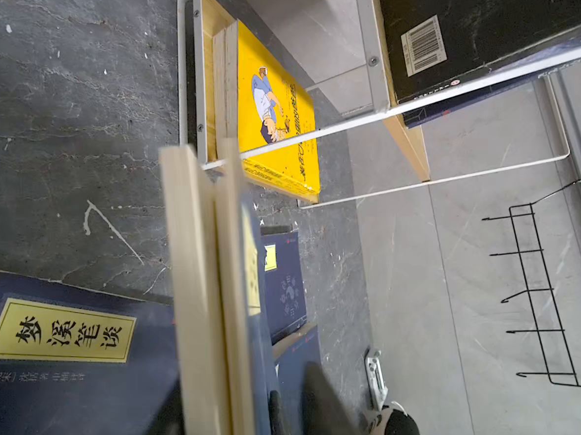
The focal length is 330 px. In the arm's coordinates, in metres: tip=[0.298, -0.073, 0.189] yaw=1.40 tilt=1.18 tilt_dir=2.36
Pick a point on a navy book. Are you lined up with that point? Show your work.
Navy book: pixel (53, 383)
Spot straight below the gripper: (3, 370)
Gap right in the image ≈ 0.030 m
Gap up in the image ≈ -0.008 m
Image right, in the arm's axes = (cos(yaw), sin(yaw)) = (cos(1.40), sin(1.40)) = (0.170, 0.985)
Image up, in the arm's axes = (-sin(yaw), cos(yaw)) = (-0.985, 0.170)
Move = gap right × image right + gap up × image up = 0.030 × (0.170, 0.985) + (-0.008) × (-0.985, 0.170) = (0.013, 0.028) m
New position = tip + move = (0.298, -0.073) + (0.013, 0.028) = (0.311, -0.045) m
Length of the move = √(0.013² + 0.028²) = 0.031 m
Lined up (within 0.02 m)? 0.031 ≥ 0.02, so no
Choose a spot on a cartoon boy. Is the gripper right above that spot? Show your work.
Cartoon boy: pixel (267, 101)
Spot straight below the gripper: (3, 370)
Gap right in the image ≈ 0.189 m
Gap up in the image ≈ 0.264 m
Image right, in the arm's axes = (cos(yaw), sin(yaw)) = (cos(1.40), sin(1.40)) = (0.170, 0.985)
Image up, in the arm's axes = (-sin(yaw), cos(yaw)) = (-0.985, 0.170)
Move = gap right × image right + gap up × image up = 0.189 × (0.170, 0.985) + 0.264 × (-0.985, 0.170) = (-0.228, 0.231) m
New position = tip + move = (0.298, -0.073) + (-0.228, 0.231) = (0.070, 0.158) m
Length of the move = √((-0.228)² + 0.231²) = 0.325 m
Lined up (within 0.02 m)? 0.325 ≥ 0.02, so no
